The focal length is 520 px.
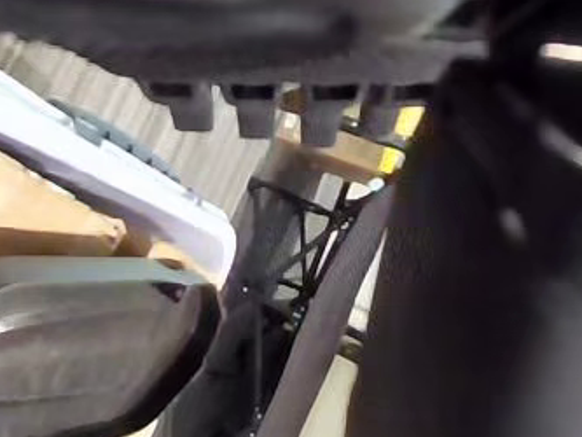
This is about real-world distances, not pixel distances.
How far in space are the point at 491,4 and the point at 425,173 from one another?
0.017 meters

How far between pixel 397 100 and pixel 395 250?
5.4 cm

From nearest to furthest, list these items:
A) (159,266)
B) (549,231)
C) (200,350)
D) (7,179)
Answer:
(549,231)
(7,179)
(159,266)
(200,350)

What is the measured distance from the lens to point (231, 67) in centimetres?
7.1

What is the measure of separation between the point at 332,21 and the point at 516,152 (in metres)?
0.021

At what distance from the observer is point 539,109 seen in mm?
44

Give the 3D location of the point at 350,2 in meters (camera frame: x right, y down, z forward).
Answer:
(0.006, -0.019, 0.047)

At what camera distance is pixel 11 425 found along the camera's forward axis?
0.309 m

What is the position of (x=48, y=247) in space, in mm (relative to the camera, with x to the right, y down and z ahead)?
(-145, 18, 320)

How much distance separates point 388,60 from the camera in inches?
2.67

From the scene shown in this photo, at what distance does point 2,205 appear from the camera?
0.928ft

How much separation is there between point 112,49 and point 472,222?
4.3 cm

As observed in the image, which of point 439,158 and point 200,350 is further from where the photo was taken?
point 200,350

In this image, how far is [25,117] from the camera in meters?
0.293

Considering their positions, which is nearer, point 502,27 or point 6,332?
point 502,27

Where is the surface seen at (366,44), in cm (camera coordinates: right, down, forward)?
(0.8, -1.8, 5.5)

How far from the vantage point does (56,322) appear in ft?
1.039

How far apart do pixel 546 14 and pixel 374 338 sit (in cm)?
3.8

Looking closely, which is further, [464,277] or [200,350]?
[200,350]

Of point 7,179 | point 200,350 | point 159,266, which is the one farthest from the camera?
point 200,350

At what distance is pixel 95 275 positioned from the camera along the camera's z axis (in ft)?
1.054

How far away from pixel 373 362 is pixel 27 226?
0.288m

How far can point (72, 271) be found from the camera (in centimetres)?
30.5
